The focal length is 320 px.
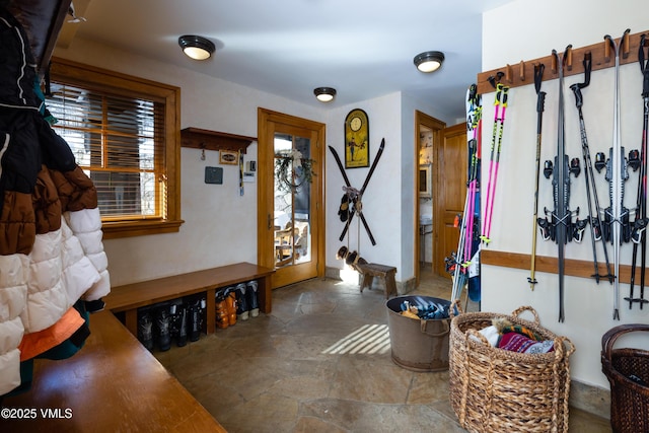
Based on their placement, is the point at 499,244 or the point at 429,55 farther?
the point at 429,55

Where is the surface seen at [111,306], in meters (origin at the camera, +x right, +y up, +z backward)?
(-1.43, -0.60, -2.17)

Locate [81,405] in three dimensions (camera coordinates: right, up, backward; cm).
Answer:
(-86, -67, -115)

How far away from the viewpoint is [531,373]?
57.4 inches

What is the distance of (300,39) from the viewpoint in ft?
8.30

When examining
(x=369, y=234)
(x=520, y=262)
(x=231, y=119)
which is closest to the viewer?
(x=520, y=262)

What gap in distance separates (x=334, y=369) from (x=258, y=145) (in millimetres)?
2513

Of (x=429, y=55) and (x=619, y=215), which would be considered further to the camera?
(x=429, y=55)

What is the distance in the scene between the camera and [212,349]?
8.28 ft

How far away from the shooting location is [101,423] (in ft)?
3.49

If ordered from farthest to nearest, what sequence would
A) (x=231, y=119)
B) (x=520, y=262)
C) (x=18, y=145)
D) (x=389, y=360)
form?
(x=231, y=119), (x=389, y=360), (x=520, y=262), (x=18, y=145)

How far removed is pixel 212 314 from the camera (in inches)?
110

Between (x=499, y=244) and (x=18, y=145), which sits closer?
(x=18, y=145)

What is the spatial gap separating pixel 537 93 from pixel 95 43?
125 inches

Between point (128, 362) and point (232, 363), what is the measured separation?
0.99 meters

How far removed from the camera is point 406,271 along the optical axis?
155 inches

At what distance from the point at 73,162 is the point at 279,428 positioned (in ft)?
5.05

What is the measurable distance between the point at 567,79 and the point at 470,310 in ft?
6.36

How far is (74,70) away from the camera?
2.43 metres

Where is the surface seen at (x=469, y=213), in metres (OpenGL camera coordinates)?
(1.00, 0.02, -2.24)

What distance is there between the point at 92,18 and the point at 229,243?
2154 mm

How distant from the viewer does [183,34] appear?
2.44 meters

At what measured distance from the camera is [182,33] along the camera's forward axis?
2.43 meters
